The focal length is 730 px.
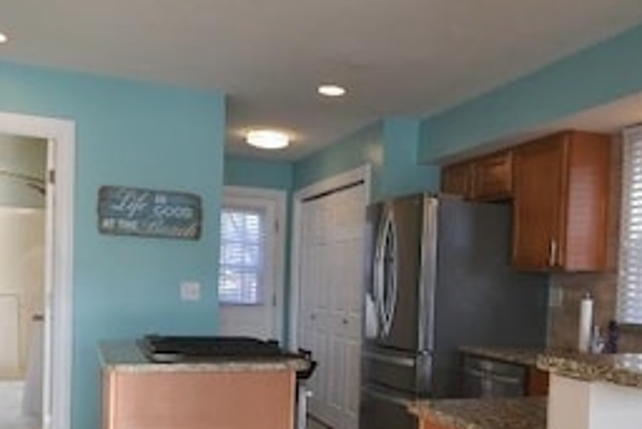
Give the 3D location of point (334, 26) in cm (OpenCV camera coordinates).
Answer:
(9, -82, 346)

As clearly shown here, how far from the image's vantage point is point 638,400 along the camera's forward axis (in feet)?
4.30

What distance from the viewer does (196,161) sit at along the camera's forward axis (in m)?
4.75

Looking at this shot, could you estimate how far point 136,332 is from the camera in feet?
15.0

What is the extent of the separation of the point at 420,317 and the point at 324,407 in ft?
7.62

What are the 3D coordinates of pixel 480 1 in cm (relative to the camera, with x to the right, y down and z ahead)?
(66, -84, 303)

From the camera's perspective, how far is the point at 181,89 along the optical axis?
187 inches

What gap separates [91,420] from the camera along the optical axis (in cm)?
441

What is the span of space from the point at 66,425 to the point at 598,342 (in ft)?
10.0

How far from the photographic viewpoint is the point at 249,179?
6.81 m

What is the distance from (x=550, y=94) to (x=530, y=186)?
1.88 ft

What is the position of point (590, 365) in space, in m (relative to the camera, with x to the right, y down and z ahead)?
(0.50, 0.28, 1.27)

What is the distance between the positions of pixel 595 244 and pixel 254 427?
2034 mm

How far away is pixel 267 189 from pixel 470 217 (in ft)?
9.99

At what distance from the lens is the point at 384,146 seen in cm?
511

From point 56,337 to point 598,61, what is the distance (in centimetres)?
329

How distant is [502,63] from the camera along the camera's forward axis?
378cm

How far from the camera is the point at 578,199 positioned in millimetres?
3725
